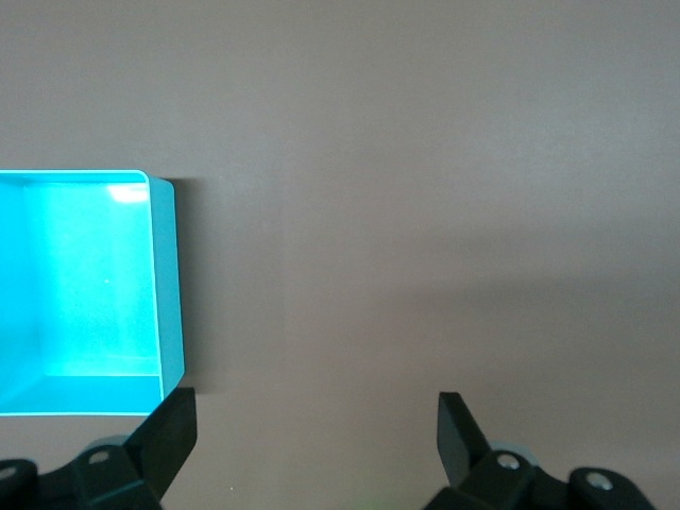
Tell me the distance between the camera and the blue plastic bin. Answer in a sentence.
The camera depth at the blue plastic bin is 62.8 centimeters.
